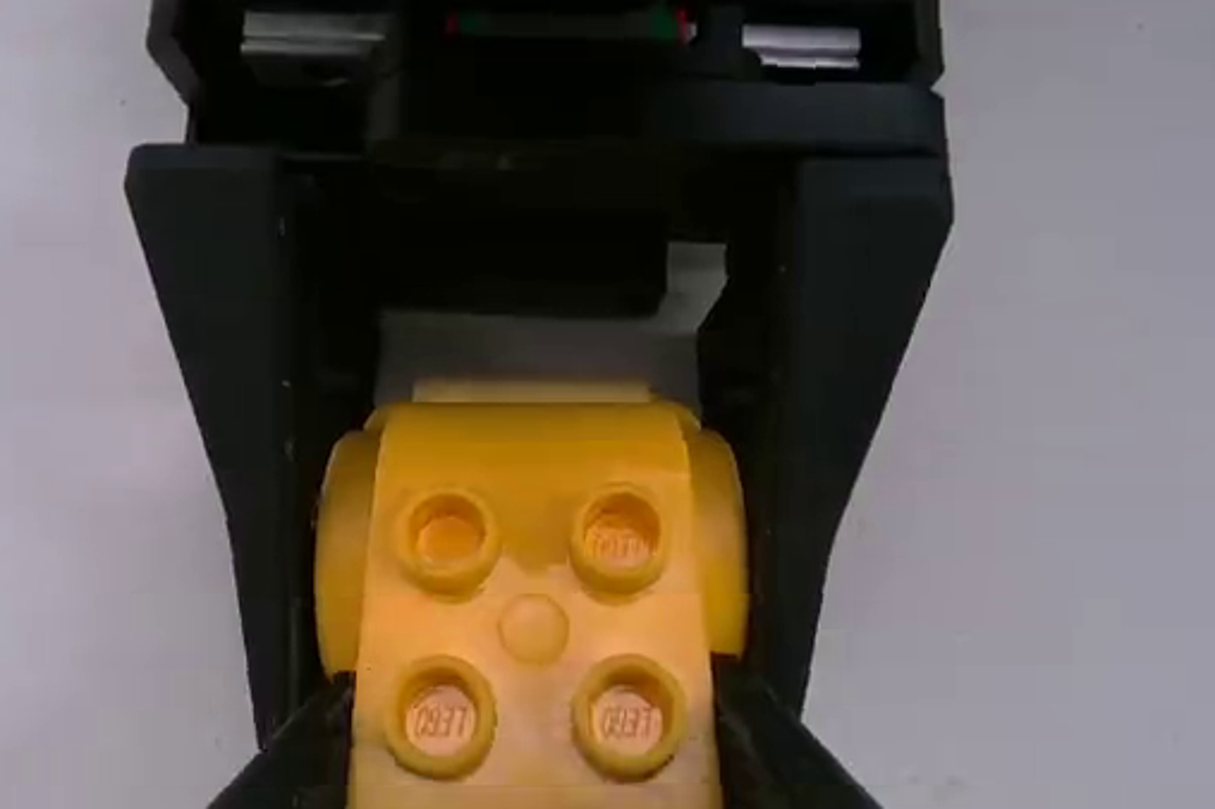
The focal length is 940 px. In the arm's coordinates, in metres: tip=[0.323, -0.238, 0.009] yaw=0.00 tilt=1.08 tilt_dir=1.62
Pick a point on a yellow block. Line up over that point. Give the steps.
Yellow block: pixel (534, 561)
Going straight down, the gripper lands at: (535, 711)
Gap right in the picture ~ 0.001 m
Gap up in the picture ~ 0.010 m
Picture right, in the arm's axes = (cos(yaw), sin(yaw)) = (cos(0.00), sin(0.00)) = (1.000, 0.000)
Picture up, in the arm's axes = (-sin(yaw), cos(yaw)) = (0.000, 1.000)
Move = gap right * picture right + gap up * picture up = 0.001 * (1.000, 0.000) + 0.010 * (0.000, 1.000) = (0.001, 0.010) m
Goal = tip + move = (0.323, -0.238) + (0.001, 0.010) = (0.324, -0.228) m
Length of the move = sqrt(0.001**2 + 0.010**2) = 0.010 m
Lined up before the move (within 0.02 m)? 0.010 < 0.02, so yes
